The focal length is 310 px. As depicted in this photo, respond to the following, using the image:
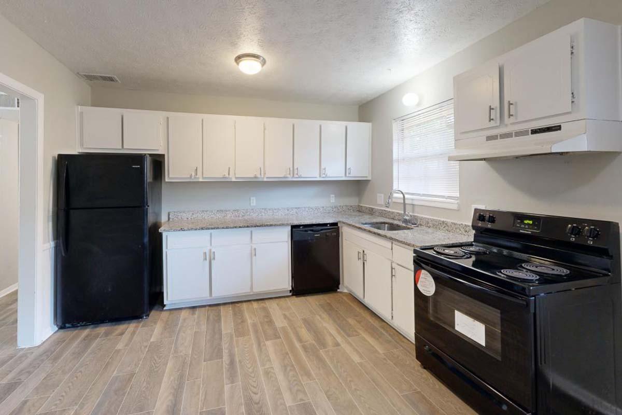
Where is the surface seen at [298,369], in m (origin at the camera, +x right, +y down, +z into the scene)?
(-0.09, 1.14, 2.19)

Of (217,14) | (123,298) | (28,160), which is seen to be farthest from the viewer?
(123,298)

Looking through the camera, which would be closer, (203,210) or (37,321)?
(37,321)

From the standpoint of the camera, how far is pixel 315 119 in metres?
4.30

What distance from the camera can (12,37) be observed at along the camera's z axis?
2193 millimetres

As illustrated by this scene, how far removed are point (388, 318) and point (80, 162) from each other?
309 centimetres

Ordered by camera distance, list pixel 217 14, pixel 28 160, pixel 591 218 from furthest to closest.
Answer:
pixel 28 160
pixel 217 14
pixel 591 218

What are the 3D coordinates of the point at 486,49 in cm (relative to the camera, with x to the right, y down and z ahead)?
(134, -121, 238)

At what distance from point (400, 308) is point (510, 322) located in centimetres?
114

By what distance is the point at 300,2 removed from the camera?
192 centimetres

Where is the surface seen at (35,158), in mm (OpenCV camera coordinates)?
(-2194, -390, 2473)

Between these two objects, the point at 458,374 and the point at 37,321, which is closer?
the point at 458,374

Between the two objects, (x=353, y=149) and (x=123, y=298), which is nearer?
(x=123, y=298)

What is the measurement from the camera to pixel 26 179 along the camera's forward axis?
8.09 feet

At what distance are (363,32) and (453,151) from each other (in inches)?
50.8

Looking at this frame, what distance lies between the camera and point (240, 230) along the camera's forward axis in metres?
3.40

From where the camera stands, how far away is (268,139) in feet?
12.4

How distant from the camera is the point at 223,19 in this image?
2.12m

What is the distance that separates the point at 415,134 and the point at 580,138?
6.26 feet

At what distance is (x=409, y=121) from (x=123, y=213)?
305 cm

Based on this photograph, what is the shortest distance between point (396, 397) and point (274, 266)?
1932 millimetres

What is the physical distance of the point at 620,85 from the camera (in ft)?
5.07

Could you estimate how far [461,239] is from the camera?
250 cm
